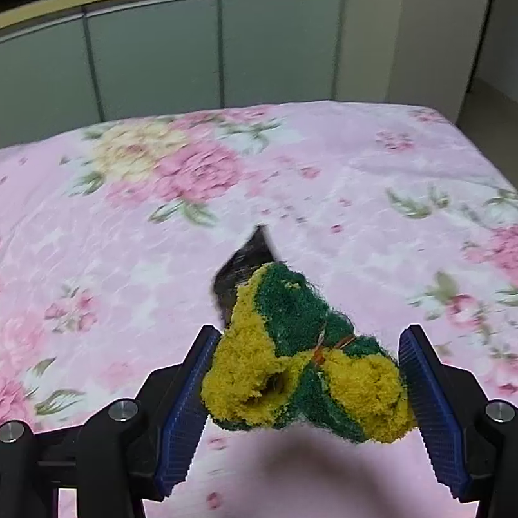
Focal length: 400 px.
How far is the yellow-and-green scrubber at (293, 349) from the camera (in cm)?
10.2
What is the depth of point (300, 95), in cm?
123.3
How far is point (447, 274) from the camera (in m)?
0.28
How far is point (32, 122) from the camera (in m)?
0.88
